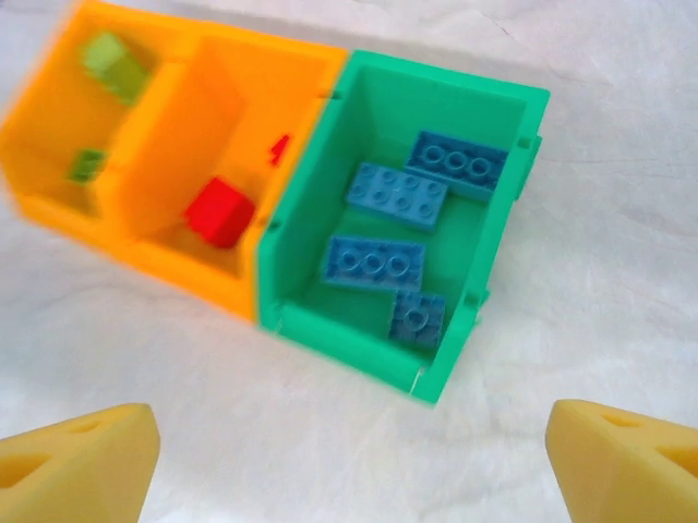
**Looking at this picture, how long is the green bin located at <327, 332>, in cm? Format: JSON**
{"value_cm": 18.1}

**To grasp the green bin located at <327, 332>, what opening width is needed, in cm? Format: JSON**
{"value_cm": 12.0}

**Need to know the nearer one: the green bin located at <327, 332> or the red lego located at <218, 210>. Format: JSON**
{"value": "green bin"}

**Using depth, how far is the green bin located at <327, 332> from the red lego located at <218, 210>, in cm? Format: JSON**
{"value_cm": 12.5}

